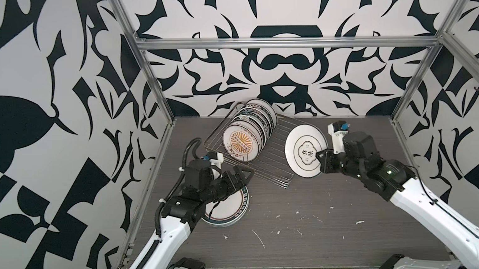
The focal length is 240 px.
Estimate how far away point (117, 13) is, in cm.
84.2
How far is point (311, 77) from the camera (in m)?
1.093
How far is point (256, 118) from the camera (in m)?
0.994
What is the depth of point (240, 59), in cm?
102.1
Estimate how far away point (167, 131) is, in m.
1.242
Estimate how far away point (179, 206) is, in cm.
55.5
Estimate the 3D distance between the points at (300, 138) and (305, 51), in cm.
42.2
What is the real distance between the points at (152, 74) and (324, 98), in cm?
80.5
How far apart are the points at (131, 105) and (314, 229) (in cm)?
86.9
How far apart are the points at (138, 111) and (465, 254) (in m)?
1.125
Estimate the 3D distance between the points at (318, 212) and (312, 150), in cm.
28.6
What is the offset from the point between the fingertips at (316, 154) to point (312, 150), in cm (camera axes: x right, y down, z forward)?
-1.2, -1.2, 1.0
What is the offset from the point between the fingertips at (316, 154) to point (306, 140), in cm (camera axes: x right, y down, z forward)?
-3.1, -4.3, 2.3
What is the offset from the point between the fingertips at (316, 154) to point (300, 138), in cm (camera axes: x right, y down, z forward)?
-4.6, -5.3, 4.2
